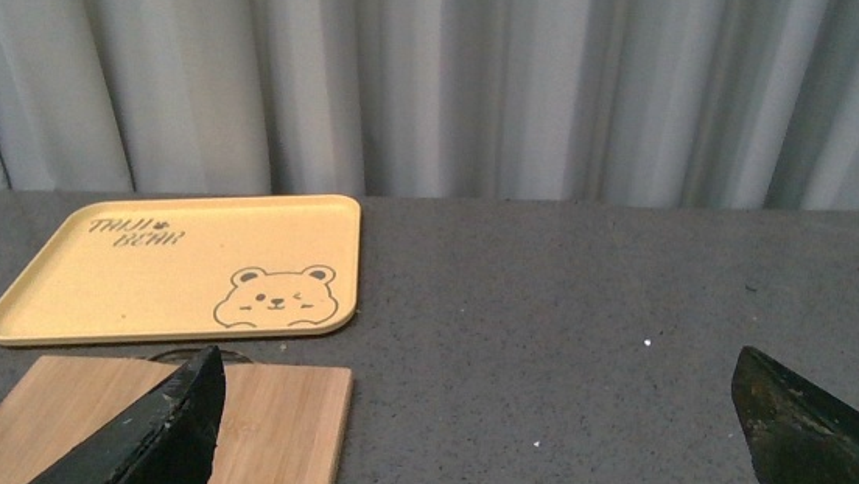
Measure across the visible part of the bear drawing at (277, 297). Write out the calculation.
Actual size ≈ 10.0 cm
Edges: (221, 300), (331, 295)
Size in pixels = √((331 - 221)² + (300 - 295)²) = 110 px
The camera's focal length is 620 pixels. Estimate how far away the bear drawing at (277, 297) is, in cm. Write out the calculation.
Depth = focal length × actual size / size in pixels = 620 × 10.0 / 110 = 56.4 cm
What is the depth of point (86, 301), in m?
0.560
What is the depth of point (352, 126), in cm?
69.4
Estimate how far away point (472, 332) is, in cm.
51.5
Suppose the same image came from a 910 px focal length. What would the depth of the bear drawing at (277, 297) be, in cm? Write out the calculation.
Depth = focal length × actual size / size in pixels = 910 × 10.0 / 110 = 82.7 cm
